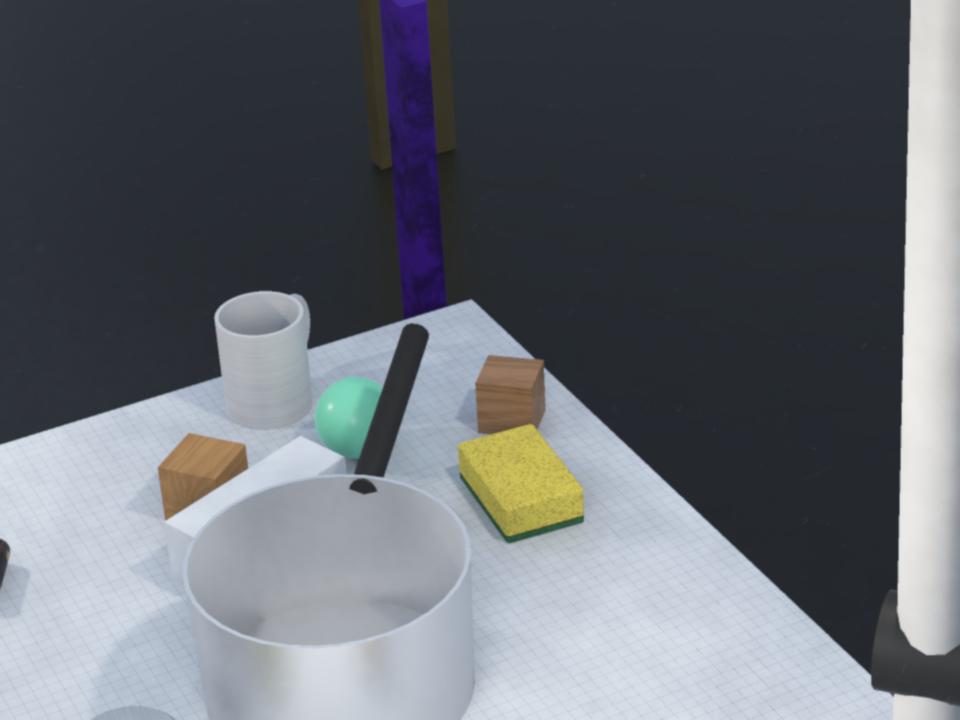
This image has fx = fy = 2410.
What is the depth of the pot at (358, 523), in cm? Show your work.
True size ~ 18.4 cm
Opposite edges: (201, 528), (460, 520)
Size in pixels = sqrt((460 - 201)**2 + (528 - 520)**2) = 259 px
Depth = focal length * true size / size in pixels = 2410 * 18.4 / 259 = 171.2 cm
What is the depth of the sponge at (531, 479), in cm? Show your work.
True size ~ 8.0 cm
Opposite edges: (473, 496), (568, 469)
Size in pixels = sqrt((568 - 473)**2 + (496 - 469)**2) = 99 px
Depth = focal length * true size / size in pixels = 2410 * 8.0 / 99 = 194.7 cm
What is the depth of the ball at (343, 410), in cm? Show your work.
True size ~ 6.2 cm
Opposite edges: (331, 450), (355, 377)
Size in pixels = sqrt((355 - 331)**2 + (450 - 377)**2) = 77 px
Depth = focal length * true size / size in pixels = 2410 * 6.2 / 77 = 194.1 cm
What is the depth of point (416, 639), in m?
1.61
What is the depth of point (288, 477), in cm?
186.0
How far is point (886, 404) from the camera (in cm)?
336.8
